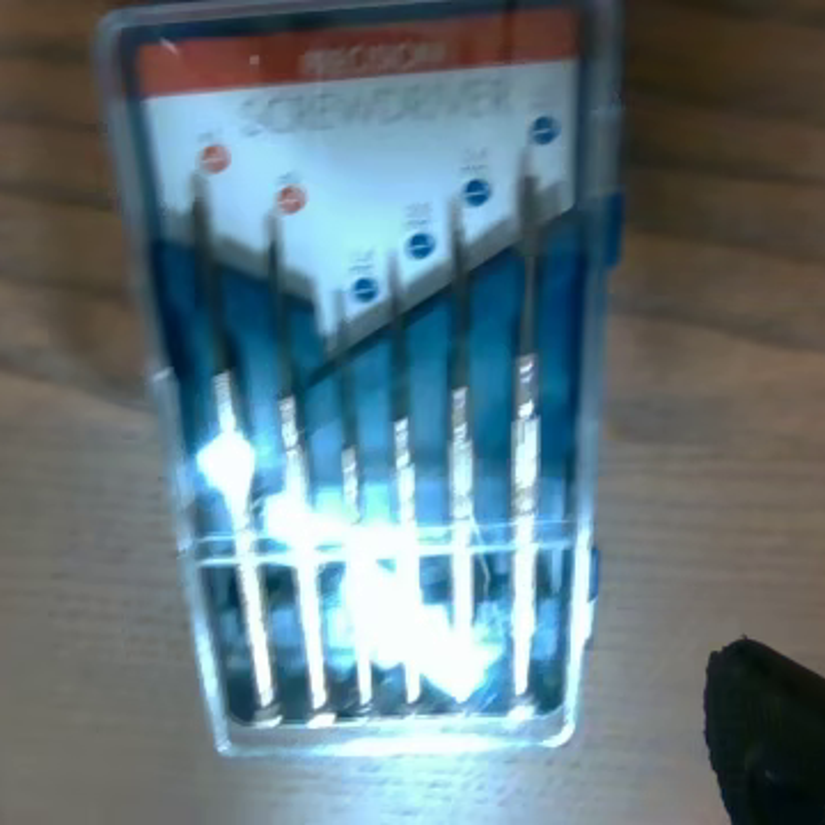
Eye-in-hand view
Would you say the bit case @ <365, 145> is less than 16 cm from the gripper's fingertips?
Yep
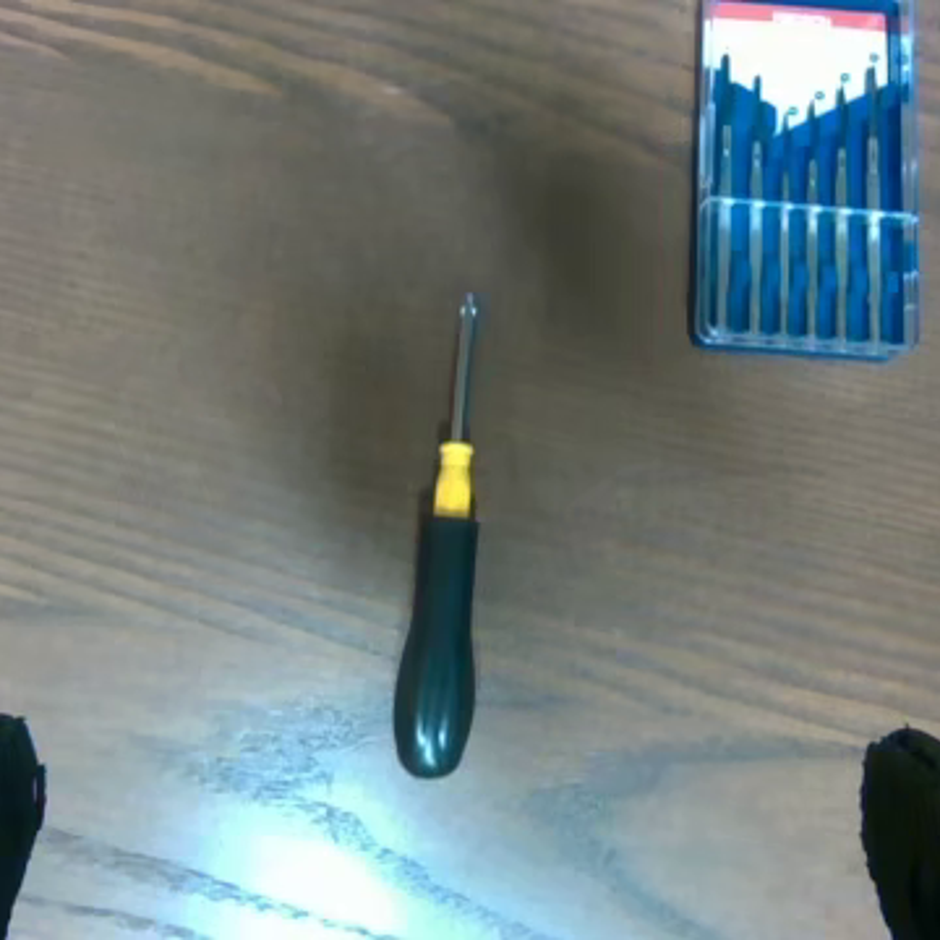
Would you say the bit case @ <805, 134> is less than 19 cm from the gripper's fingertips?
Nope
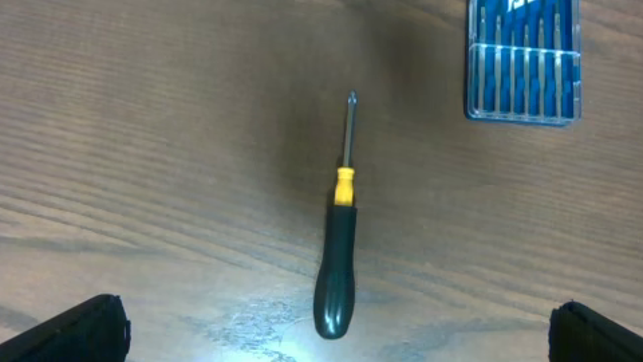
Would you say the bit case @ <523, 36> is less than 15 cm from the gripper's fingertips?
Nope
